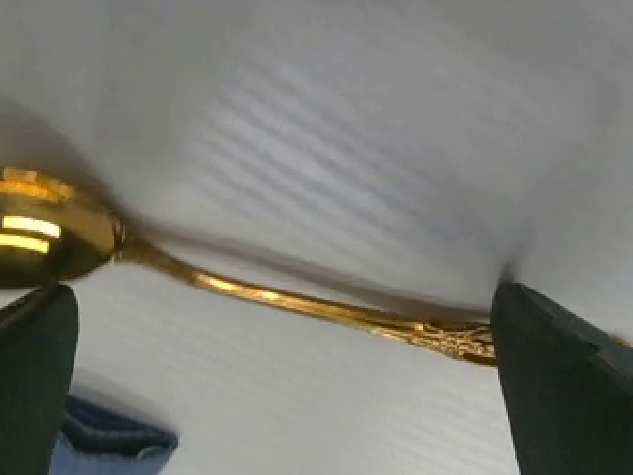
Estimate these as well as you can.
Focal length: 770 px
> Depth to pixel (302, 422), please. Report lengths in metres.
Roughly 0.189 metres
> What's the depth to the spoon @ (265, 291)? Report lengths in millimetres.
Roughly 157 millimetres
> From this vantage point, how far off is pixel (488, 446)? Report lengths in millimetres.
Roughly 186 millimetres
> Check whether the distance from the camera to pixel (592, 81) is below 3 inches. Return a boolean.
False
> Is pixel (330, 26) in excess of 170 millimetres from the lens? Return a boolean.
False
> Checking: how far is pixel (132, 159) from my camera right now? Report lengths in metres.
Roughly 0.139 metres
